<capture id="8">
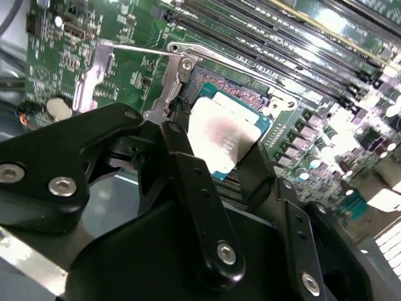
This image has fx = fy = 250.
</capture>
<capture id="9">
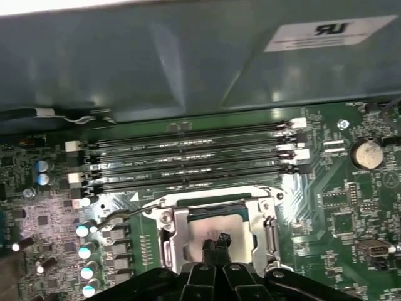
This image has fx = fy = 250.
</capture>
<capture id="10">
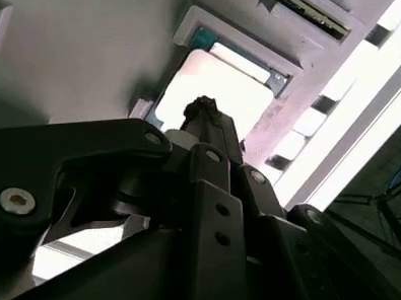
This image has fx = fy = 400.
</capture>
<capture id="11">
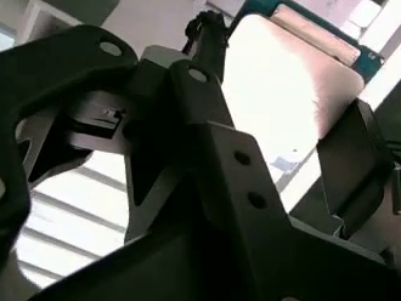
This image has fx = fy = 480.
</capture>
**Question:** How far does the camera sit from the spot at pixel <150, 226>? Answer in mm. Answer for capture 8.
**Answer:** 69

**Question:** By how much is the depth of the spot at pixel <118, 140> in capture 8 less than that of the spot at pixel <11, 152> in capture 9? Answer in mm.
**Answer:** 74

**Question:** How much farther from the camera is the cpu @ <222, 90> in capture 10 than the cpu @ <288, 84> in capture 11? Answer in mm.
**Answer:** 35

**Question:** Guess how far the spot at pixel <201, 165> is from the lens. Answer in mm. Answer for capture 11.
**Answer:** 88

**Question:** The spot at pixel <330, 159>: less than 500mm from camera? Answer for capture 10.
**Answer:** yes

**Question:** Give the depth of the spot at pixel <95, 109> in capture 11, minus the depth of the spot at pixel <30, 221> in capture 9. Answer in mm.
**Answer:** -69

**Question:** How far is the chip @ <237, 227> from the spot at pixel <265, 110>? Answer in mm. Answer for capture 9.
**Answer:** 85

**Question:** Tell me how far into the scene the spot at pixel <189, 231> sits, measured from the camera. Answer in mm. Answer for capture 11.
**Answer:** 82

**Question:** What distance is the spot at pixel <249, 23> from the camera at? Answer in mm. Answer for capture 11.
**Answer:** 133

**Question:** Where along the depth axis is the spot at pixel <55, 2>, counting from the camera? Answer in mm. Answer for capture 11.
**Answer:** 228

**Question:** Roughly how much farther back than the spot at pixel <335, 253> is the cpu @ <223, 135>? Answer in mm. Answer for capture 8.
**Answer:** 54

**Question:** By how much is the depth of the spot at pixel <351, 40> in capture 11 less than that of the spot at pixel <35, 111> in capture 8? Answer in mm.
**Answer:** 55

